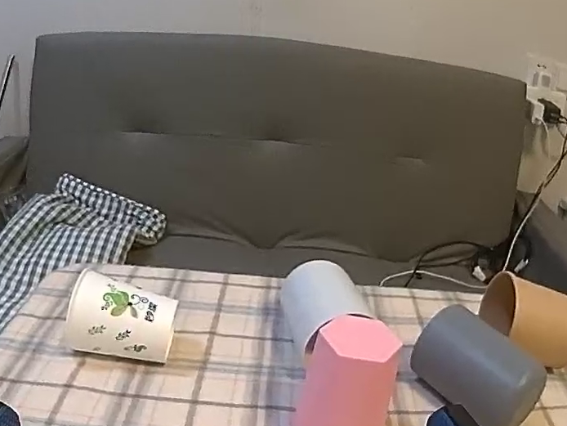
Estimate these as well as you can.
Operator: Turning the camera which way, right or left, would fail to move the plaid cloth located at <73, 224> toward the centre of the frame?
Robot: Right
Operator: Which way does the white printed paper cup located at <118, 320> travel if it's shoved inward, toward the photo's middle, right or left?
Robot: Right
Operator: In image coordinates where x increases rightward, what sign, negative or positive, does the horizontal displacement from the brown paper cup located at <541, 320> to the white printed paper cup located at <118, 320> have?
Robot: Negative
